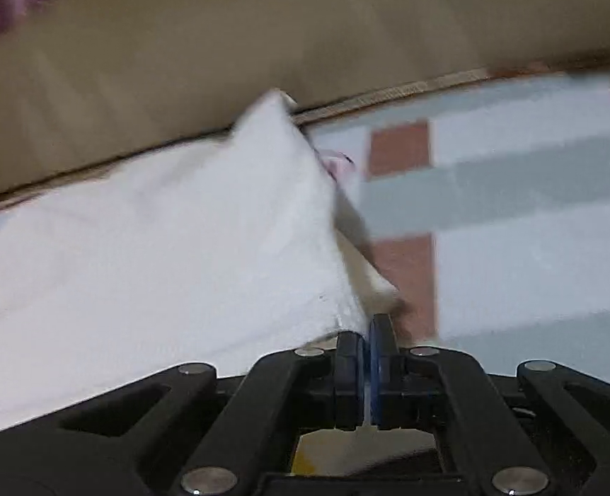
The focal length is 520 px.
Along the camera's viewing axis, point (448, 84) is 385 mm out.
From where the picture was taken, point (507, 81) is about 367 mm away.
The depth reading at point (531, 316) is 202 mm.
